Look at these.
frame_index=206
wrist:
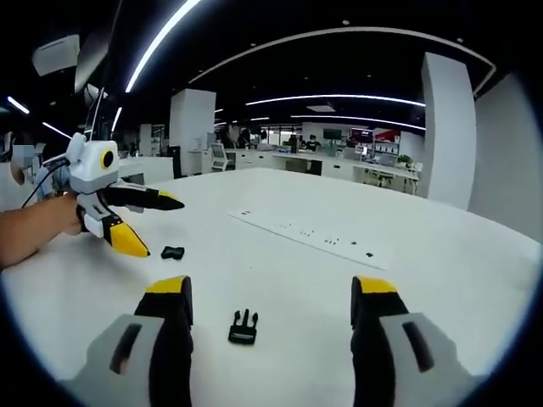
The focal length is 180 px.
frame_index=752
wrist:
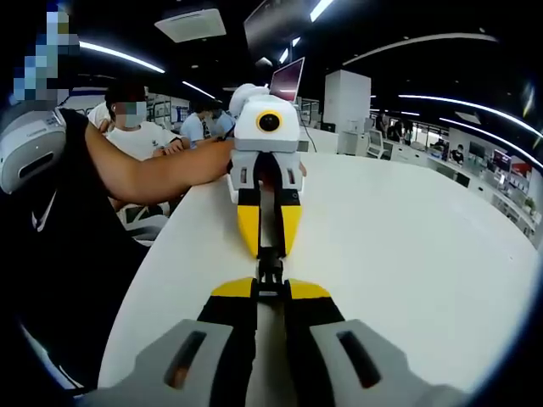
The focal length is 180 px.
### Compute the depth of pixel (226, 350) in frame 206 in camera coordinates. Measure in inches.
3.7 inches

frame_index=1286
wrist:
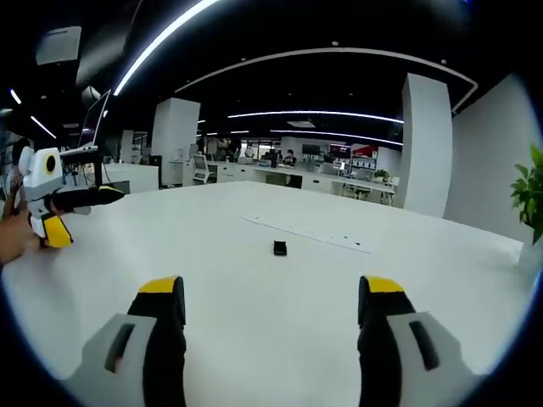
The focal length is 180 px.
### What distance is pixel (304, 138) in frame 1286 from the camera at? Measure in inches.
188.5 inches

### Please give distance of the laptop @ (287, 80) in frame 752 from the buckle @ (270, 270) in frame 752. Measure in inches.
34.2 inches

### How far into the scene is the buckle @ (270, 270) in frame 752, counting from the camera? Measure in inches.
5.6 inches

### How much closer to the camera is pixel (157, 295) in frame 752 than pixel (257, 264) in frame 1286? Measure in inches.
5.1 inches

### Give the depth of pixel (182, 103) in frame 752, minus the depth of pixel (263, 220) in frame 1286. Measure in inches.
184.1 inches

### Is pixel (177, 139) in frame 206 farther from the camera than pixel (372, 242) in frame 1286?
Yes

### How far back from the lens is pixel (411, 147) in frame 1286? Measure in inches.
68.9 inches

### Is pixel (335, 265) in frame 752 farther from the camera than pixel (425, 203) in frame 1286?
No

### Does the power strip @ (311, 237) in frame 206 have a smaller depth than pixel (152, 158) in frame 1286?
Yes

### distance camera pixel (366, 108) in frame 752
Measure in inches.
159.0 inches

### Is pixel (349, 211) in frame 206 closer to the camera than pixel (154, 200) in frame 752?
No

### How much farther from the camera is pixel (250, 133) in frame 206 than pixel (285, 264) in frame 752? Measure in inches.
179.8 inches

